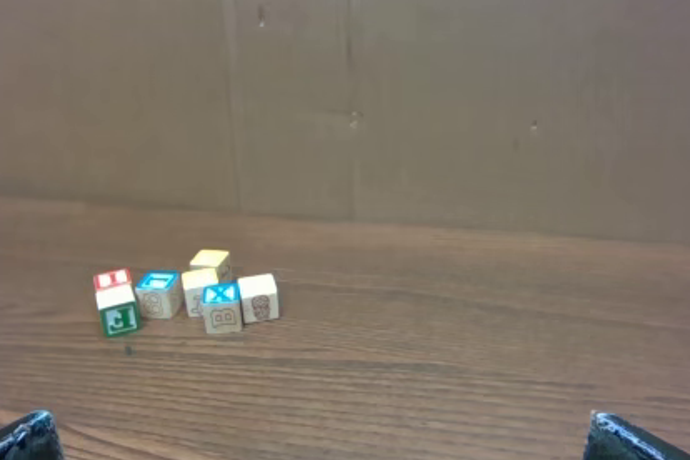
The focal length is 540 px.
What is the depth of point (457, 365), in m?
0.40
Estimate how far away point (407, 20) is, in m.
0.54
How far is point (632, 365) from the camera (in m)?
0.39
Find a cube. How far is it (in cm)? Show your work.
Position in the image: (220, 305)
Edge pixels: (218, 284), (224, 332)
Apparent size = sqrt((224 - 218)^2 + (332 - 284)^2) = 48 px
Physical size: about 4.0 cm
Depth = focal length * physical size / apparent size = 540 * 4.0 / 48 = 45.0 cm
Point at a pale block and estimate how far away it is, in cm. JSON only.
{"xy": [210, 257], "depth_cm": 51.3}
